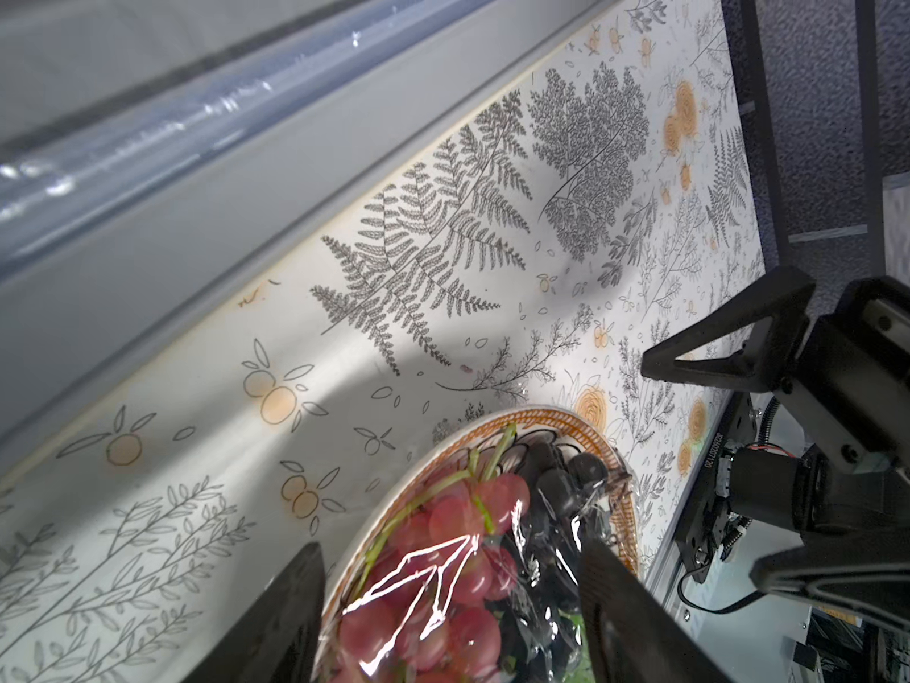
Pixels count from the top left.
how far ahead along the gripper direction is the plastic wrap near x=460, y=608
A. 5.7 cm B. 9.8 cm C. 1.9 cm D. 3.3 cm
C
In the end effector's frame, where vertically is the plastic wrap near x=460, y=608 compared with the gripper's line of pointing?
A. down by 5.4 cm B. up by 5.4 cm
A
